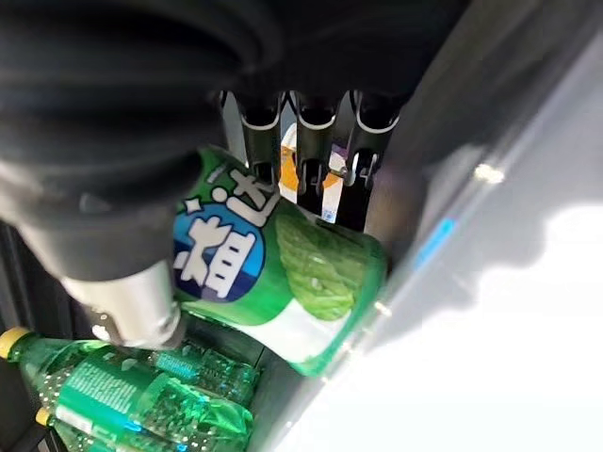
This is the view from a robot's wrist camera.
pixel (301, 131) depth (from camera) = 12.3 centimetres
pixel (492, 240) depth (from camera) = 7.1 centimetres
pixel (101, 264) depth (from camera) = 6.7 centimetres
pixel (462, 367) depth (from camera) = 7.7 centimetres
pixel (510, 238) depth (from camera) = 6.8 centimetres
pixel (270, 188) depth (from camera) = 10.1 centimetres
